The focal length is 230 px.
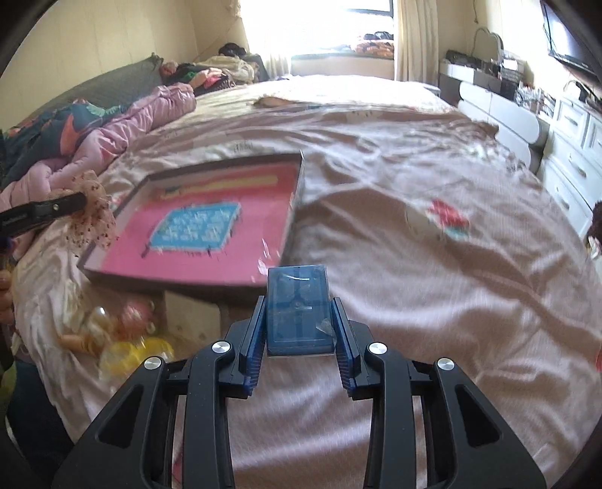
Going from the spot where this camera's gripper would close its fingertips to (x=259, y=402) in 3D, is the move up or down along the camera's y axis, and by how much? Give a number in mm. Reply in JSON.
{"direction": "down", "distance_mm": 74}

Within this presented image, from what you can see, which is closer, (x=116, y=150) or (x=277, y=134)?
(x=277, y=134)

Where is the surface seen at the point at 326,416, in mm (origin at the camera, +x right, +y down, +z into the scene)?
(18, 113, 123)

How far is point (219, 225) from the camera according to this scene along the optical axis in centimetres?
27.5

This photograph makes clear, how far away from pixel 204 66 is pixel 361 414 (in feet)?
8.48

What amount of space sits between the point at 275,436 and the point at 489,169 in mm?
492

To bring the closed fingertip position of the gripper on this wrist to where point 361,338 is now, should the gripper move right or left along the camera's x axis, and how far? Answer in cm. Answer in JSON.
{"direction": "right", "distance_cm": 2.3}

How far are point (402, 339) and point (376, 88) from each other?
1148 mm

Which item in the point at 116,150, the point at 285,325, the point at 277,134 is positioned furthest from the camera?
the point at 116,150

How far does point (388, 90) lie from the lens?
843mm

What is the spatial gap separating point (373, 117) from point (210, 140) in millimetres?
408

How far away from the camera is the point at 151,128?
0.89 metres

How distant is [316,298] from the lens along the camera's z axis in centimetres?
10.4

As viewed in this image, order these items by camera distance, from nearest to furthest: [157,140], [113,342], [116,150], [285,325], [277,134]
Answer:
1. [285,325]
2. [113,342]
3. [277,134]
4. [157,140]
5. [116,150]

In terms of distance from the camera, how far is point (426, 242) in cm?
21.9

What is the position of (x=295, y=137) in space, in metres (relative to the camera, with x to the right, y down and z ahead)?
(-0.006, -0.223, 0.436)

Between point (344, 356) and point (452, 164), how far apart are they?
39.2cm

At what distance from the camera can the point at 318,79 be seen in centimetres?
120.2

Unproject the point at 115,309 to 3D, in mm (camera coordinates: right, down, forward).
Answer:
(-217, 74, 203)

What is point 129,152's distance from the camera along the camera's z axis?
63.7cm

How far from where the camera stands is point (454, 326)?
13.5 cm

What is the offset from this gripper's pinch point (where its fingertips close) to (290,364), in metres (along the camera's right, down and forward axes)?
(-0.007, 0.049, 0.025)

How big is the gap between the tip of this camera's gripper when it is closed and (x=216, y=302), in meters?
0.09

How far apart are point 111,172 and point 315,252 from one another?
736 mm

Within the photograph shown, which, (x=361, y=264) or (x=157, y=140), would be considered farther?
(x=157, y=140)

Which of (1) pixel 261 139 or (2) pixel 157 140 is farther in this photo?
(2) pixel 157 140

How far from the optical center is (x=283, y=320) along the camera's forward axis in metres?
0.10
